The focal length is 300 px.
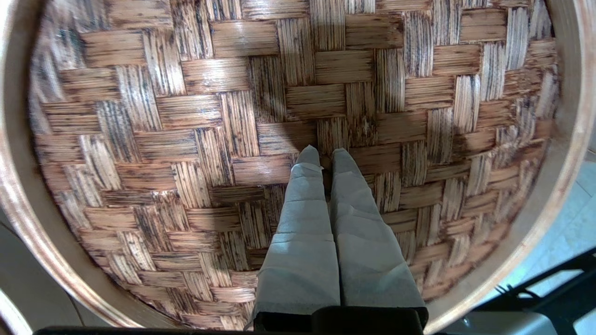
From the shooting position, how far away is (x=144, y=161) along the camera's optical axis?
154 mm

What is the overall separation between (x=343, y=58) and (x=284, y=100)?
3.4 centimetres

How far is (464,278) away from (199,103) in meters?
0.19

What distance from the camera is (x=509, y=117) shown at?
161 mm

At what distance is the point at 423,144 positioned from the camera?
0.530ft

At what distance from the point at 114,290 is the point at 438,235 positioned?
19.1 cm

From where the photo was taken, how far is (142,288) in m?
0.18

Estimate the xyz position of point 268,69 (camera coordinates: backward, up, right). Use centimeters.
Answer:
(-14.4, 4.9, -1.4)

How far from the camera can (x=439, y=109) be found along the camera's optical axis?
0.16 m

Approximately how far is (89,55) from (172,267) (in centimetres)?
11.7

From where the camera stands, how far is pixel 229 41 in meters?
0.14

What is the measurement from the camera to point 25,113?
0.468 ft

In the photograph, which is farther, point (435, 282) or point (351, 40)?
point (435, 282)

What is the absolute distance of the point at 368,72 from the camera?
0.15 m

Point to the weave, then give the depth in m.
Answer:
(186, 117), 0.148 m

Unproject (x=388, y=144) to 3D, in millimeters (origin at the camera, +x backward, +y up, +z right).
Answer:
(-160, 15, 48)
